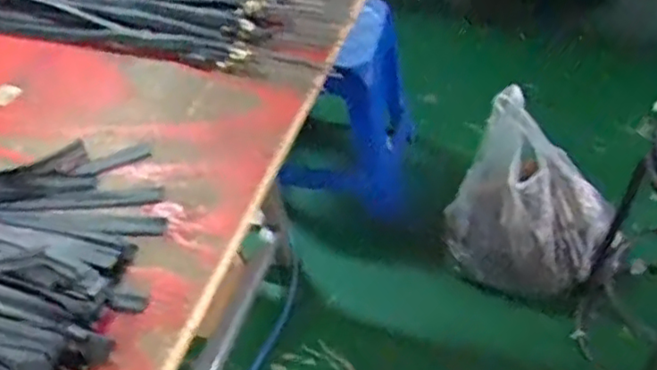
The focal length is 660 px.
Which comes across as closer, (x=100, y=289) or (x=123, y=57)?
(x=100, y=289)

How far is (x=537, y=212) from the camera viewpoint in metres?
1.476

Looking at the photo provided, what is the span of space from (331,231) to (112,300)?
1.261 m

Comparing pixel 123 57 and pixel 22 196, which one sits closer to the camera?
pixel 22 196

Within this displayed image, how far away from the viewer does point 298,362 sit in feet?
4.770

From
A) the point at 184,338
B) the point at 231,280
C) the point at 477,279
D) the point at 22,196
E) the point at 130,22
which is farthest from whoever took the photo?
the point at 477,279

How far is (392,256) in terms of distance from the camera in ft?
5.796

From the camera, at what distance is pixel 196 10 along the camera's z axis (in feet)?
3.582

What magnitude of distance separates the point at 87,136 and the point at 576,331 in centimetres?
117.1

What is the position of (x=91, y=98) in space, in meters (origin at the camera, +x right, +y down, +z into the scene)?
(-0.347, -0.126, 0.966)

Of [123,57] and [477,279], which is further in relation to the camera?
[477,279]

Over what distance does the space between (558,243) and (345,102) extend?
0.636m

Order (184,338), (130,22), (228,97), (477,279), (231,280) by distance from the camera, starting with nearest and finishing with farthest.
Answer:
1. (184,338)
2. (228,97)
3. (130,22)
4. (231,280)
5. (477,279)

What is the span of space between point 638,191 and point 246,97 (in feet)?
2.674

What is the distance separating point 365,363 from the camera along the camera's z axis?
1549 mm

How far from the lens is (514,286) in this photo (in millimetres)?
1554

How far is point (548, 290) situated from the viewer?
60.24 inches

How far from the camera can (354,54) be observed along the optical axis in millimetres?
1677

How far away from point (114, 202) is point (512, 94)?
0.972 m

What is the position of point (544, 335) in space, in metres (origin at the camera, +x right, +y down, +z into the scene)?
(0.509, 0.355, 1.559)

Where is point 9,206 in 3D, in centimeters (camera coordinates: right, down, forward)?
(-38.1, 2.6, 79.0)

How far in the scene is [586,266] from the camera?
1473 mm

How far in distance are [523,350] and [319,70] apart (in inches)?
37.18
